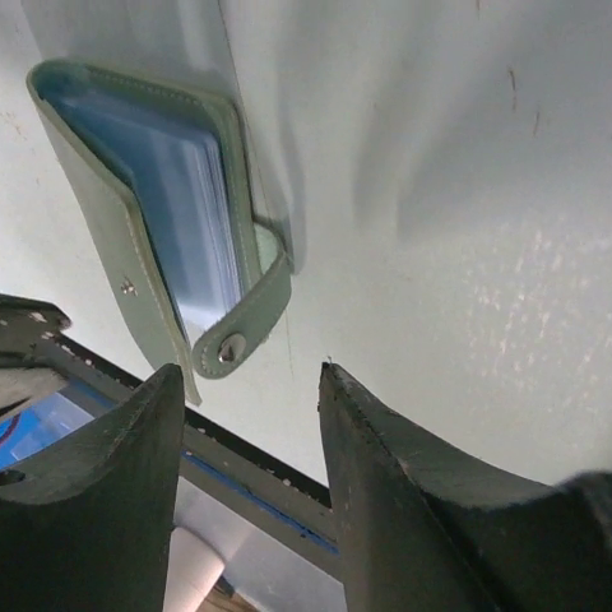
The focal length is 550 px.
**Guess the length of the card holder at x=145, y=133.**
9.3 cm.

